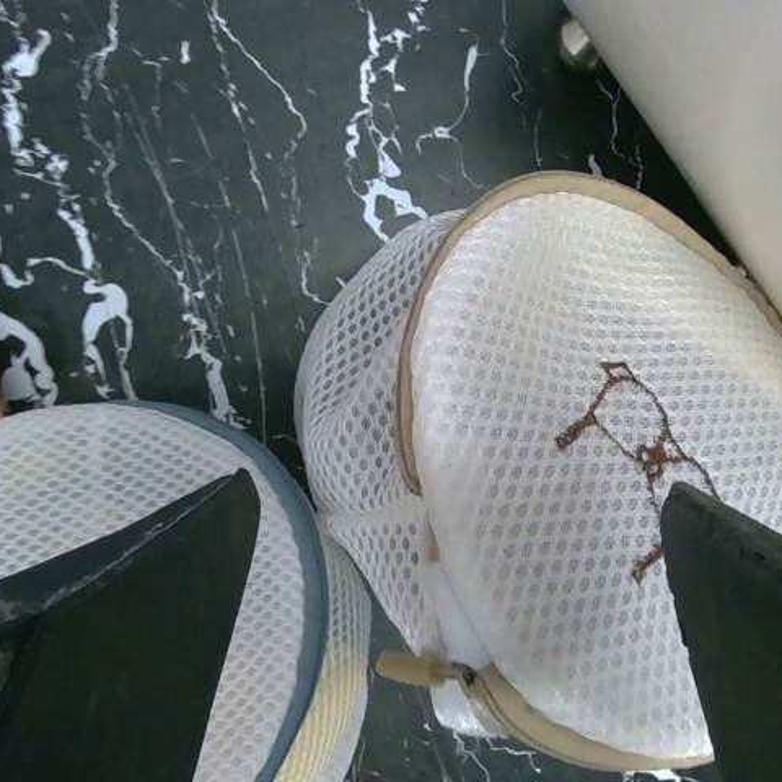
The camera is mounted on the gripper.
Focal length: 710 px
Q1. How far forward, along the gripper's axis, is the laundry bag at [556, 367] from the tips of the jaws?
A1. 1.5 in

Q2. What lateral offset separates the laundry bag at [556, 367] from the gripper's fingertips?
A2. right by 1.0 in

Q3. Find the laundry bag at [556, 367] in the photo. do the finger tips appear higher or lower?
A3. lower

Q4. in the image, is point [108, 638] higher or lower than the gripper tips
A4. lower

